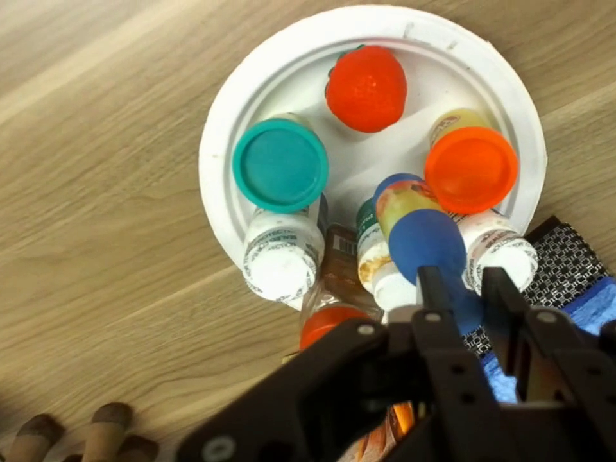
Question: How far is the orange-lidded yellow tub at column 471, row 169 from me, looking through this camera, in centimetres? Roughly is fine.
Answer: 26 centimetres

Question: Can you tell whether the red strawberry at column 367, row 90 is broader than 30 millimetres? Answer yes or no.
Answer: yes

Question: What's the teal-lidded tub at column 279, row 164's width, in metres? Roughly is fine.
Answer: 0.05 metres

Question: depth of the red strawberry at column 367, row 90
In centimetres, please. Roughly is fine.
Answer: 25 centimetres

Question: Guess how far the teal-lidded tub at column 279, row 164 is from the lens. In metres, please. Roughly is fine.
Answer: 0.25 metres

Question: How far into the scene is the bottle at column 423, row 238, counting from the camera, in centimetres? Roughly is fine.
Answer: 19 centimetres

